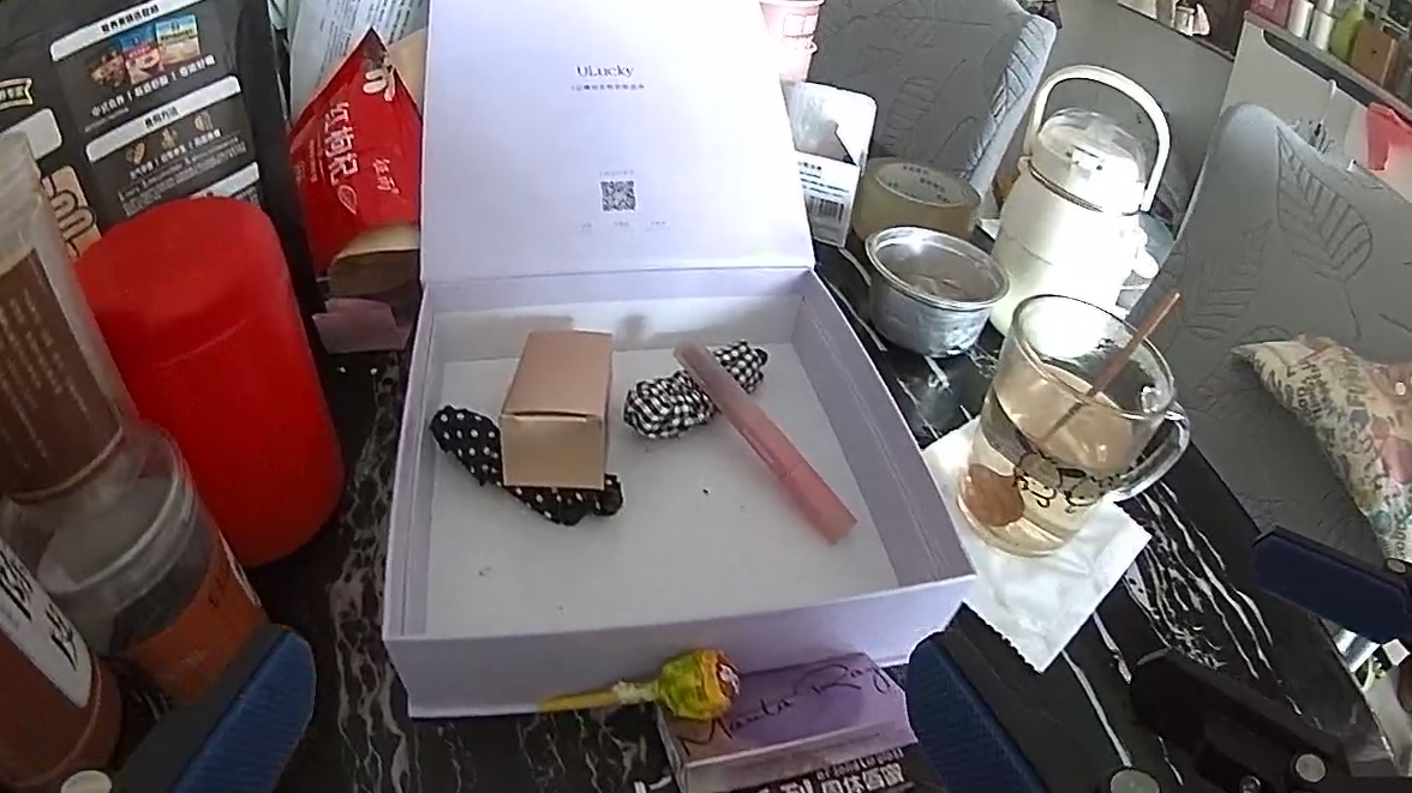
With the pink stick located at (782, 443) as the reference, is the tan carton located at (556, 407) to its left or right in the image? -> left
Taking the purple case located at (788, 719) as the fixed target, in which direction, right or left, must the black bag located at (79, 89) travel within the frame? -> right
Is the tan carton located at (556, 407) narrow enough for the fingers, given they open to 7 cm? -> yep
Would a person carrying the white kettle located at (1082, 185) over to the black bag located at (79, 89) have to move it toward the right or the left side of the photo? -> left
Pretend the robot grabs the tan carton located at (556, 407) and brings it to the red canister located at (211, 365). Does the gripper carry it left or right in the frame? -> left
To put the lollipop located at (694, 677) where the white open box located at (920, 503) is, should it go right or left in the photo? -> right
